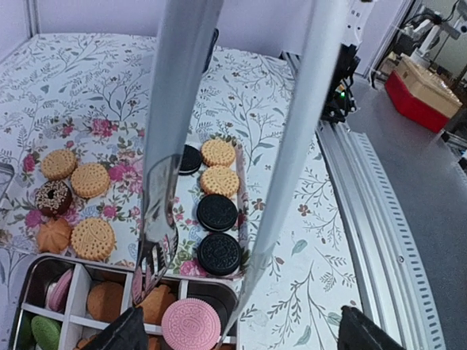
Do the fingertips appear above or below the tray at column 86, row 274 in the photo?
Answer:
below
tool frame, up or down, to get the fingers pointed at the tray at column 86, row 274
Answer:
down
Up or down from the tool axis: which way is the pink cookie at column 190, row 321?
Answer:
down
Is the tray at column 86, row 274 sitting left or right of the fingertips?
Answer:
left
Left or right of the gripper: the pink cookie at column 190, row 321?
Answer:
left
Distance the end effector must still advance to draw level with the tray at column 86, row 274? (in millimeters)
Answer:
88 mm
